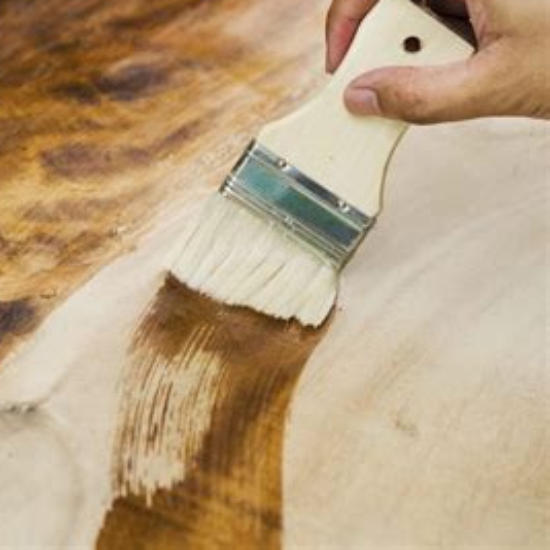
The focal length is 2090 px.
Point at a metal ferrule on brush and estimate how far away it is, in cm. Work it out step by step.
Location: (297, 204)
Edges: (235, 165), (359, 244)
Span in pixels = √((359 - 235)² + (244 - 165)²) = 147 px
Real span ≈ 5.7 cm
Depth = focal length · real span / span in pixels = 2090 · 5.7 / 147 = 81.0 cm
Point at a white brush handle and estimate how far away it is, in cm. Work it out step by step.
Location: (347, 132)
Edges: (314, 178), (423, 11)
Span in pixels = √((423 - 314)² + (178 - 11)²) = 199 px
Real span ≈ 7.8 cm
Depth = focal length · real span / span in pixels = 2090 · 7.8 / 199 = 81.9 cm
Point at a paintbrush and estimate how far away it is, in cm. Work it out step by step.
Location: (310, 182)
Edges: (227, 301), (425, 9)
Span in pixels = √((425 - 227)² + (301 - 9)²) = 353 px
Real span ≈ 13.8 cm
Depth = focal length · real span / span in pixels = 2090 · 13.8 / 353 = 81.7 cm
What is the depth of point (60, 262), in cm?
82.6
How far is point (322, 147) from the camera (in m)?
0.816
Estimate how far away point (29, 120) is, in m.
0.887
